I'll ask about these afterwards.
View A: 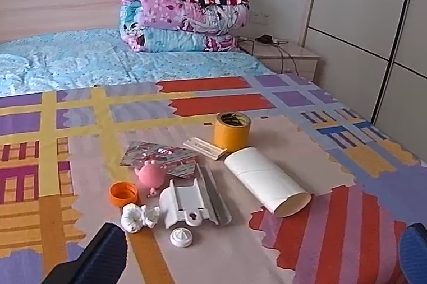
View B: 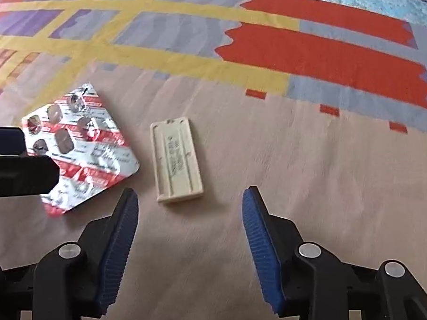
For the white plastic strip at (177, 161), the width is 1.0 inches.
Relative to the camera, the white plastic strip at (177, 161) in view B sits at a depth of 6.3 inches.
